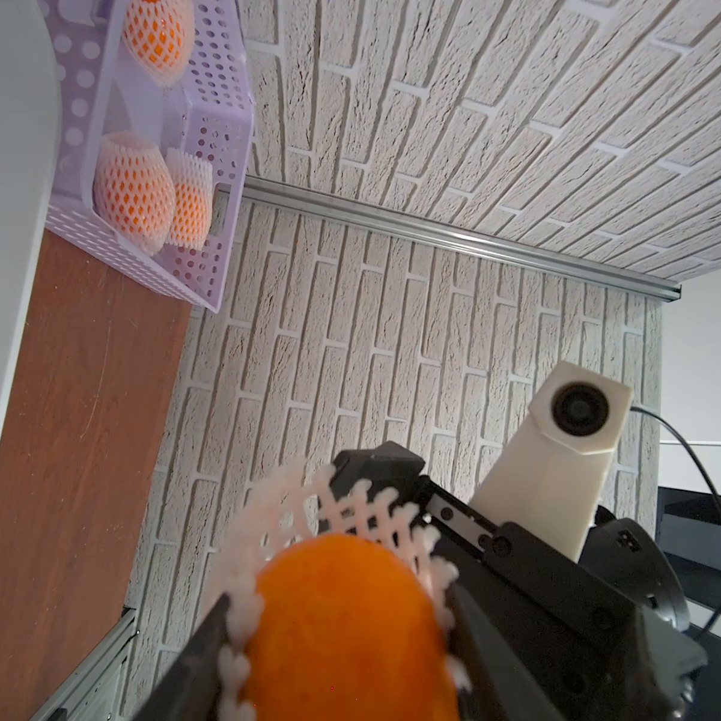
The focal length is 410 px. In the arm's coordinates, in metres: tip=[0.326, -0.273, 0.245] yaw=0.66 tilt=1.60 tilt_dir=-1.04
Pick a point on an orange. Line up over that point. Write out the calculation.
Orange: pixel (349, 630)
Where the gripper would land: (236, 589)
Offset right in the picture ≈ 0.016 m
Offset up in the picture ≈ 0.014 m (measured parallel to the ground, though from here the point appears below the landing spot)
Picture right, in the arm's axes = (cos(yaw), sin(yaw)) = (cos(0.66), sin(0.66)) = (0.790, 0.613)
Picture up, in the arm's axes = (-sin(yaw), cos(yaw)) = (-0.613, 0.790)
Move = offset right × picture right + offset up × picture up = 0.016 × (0.790, 0.613) + 0.014 × (-0.613, 0.790) = (0.004, 0.021) m
New position = tip + move = (0.326, -0.273) + (0.004, 0.021) = (0.330, -0.252) m
Distance to move = √(0.004² + 0.021²) = 0.021 m
Lined up before the move (within 0.02 m)? 0.021 ≥ 0.02, so no
